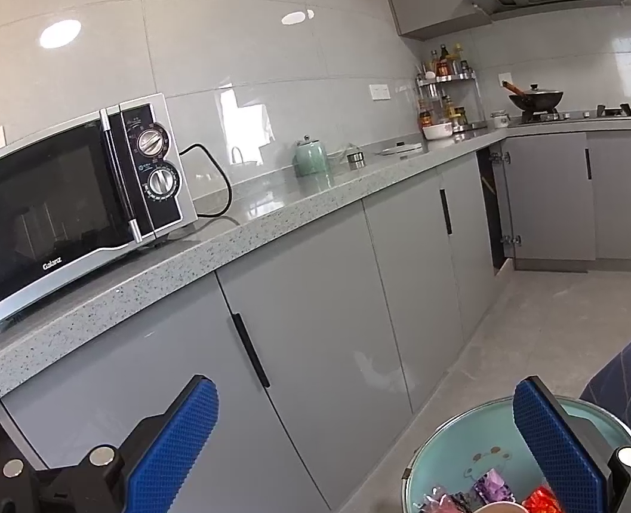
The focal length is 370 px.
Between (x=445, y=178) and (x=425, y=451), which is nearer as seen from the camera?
(x=425, y=451)

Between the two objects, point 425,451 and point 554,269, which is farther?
point 554,269

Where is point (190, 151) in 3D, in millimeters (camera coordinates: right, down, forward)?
(-414, -343, 1128)

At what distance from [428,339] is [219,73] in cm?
115.4

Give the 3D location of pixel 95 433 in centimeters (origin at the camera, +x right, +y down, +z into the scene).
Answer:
(-31.8, 23.7, 40.6)

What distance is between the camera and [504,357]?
1.216 meters

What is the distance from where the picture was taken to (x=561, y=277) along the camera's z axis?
1.603 metres

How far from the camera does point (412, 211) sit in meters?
0.975

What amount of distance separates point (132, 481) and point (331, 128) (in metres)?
1.645

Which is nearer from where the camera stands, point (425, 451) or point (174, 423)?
point (174, 423)

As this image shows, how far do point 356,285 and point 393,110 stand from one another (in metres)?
1.466

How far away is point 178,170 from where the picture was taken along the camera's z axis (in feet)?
2.082

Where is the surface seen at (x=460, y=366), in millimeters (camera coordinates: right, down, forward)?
(534, 411, 1252)

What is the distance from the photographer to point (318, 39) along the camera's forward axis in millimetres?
1505

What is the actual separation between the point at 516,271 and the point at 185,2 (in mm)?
2032

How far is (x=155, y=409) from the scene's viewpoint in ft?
1.573

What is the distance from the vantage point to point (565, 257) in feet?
5.254

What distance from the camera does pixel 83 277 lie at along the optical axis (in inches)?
22.08

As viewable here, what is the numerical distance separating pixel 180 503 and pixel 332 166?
4.247 feet

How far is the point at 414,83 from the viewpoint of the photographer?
6.835 ft

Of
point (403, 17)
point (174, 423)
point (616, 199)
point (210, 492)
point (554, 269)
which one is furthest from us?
point (403, 17)

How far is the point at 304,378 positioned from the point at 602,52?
2334mm

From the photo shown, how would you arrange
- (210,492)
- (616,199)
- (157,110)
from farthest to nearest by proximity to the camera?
(616,199) > (157,110) > (210,492)
